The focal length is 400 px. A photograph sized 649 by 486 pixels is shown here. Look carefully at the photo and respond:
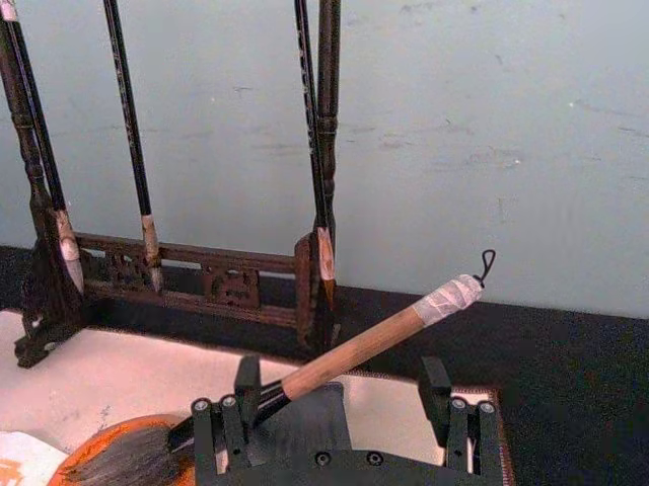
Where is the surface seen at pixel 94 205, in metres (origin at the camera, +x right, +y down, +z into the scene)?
(-0.302, -0.051, 0.527)

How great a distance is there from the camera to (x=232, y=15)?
1.286ft

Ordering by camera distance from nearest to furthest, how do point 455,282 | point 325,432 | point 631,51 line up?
point 455,282 → point 325,432 → point 631,51

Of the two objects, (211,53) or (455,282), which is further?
(211,53)

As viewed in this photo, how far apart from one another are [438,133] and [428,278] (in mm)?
160

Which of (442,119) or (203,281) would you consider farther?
(442,119)

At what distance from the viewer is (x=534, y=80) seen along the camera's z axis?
0.353 meters

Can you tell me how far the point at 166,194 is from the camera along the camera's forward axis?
494mm

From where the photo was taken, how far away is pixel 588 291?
41.3 cm

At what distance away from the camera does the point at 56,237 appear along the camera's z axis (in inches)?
13.14

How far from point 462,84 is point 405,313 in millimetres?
261

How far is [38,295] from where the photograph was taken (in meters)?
0.343

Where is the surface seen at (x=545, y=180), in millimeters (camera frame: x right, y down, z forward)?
(215, -61, 383)

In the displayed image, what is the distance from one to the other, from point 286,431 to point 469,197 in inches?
11.51

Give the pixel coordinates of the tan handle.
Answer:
(350, 352)

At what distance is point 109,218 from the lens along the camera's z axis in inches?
20.85

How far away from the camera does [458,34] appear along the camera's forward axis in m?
0.353

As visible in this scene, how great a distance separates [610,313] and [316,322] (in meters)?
0.335
